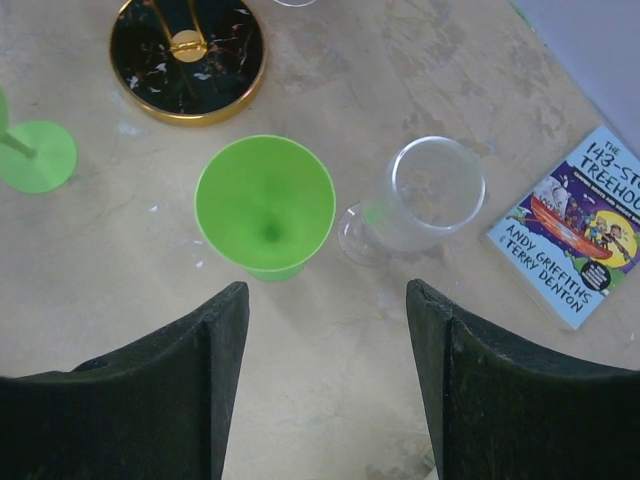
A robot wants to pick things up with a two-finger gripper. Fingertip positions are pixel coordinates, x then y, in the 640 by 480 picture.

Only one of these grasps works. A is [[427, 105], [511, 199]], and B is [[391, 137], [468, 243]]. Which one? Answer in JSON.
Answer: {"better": "B", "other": "misses"}

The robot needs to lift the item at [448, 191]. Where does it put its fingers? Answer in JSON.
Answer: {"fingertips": [[382, 149], [458, 246]]}

